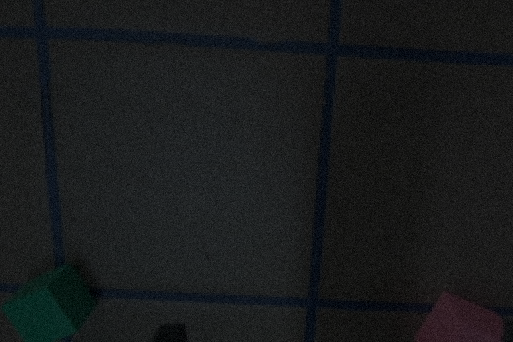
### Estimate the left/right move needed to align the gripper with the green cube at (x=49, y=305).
With respect to the gripper tips, the lateral displacement of the green cube at (x=49, y=305) is 0.239 meters left.

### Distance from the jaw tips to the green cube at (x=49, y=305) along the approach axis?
The axial distance from the jaws to the green cube at (x=49, y=305) is 0.268 meters.

